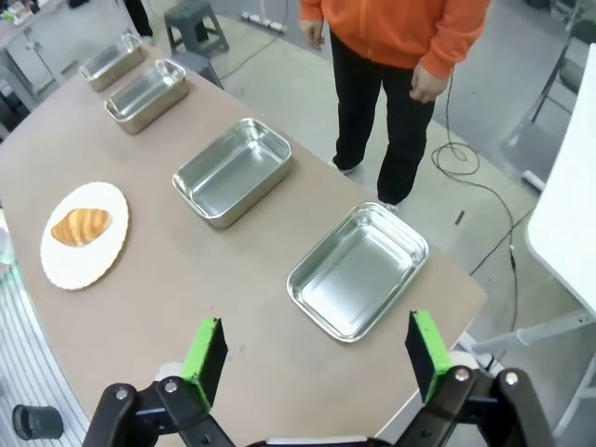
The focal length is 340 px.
greater camera distance (the croissant located at (82, 226), the spot at pixel (519, 76)): The spot at pixel (519, 76).
the spot at pixel (547, 406) minus the spot at pixel (253, 210) depth: 48.9cm.
the spot at pixel (92, 386) observed depth: 43.8cm.
sensor-to-spot at pixel (507, 210) distance: 146.3cm.
distance camera to the spot at pixel (209, 255): 52.2cm.
the spot at pixel (421, 35) distance to camera: 64.9cm.
